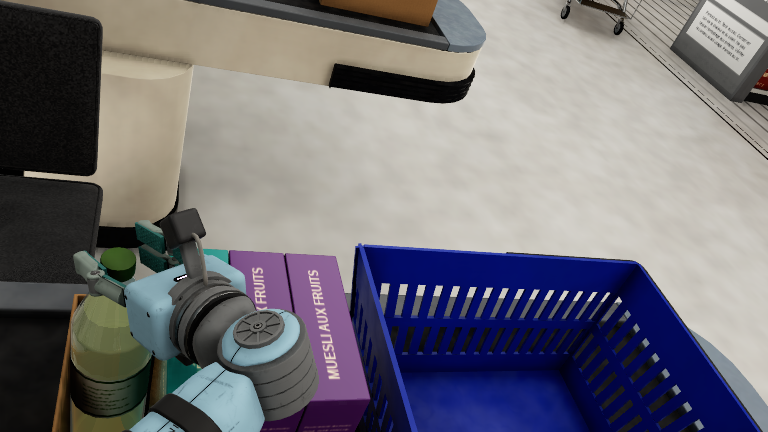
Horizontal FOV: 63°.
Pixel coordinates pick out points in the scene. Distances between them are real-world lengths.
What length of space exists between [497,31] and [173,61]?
11.756 feet

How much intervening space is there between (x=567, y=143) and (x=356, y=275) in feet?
10.571

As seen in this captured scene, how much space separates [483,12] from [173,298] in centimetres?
514.3

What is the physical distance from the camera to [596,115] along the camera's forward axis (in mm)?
4278

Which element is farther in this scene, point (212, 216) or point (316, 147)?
point (316, 147)

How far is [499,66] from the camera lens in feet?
14.495

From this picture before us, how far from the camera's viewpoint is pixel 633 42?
5.888 meters

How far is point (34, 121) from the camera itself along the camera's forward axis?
1.528 meters

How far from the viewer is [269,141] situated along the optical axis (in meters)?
2.874

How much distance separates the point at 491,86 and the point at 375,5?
219.8cm

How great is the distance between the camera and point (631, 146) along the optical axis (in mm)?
4063

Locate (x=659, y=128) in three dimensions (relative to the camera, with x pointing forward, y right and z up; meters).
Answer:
(4.447, 1.939, 0.616)

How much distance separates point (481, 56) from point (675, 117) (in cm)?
155.8

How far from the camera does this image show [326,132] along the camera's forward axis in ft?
10.103

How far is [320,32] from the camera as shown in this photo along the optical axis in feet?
6.288

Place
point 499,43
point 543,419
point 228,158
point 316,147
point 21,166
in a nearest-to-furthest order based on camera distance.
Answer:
point 543,419, point 21,166, point 228,158, point 316,147, point 499,43

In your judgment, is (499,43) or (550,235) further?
(499,43)

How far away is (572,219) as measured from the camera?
316.0 cm

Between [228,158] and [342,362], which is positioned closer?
[342,362]

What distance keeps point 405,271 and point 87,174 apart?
1.152 m

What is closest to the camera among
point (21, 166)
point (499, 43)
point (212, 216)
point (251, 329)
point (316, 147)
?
point (251, 329)

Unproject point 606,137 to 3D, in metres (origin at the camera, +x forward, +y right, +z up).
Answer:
(4.051, 1.427, 0.503)

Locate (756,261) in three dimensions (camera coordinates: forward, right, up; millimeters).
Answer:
(3408, 2010, -245)
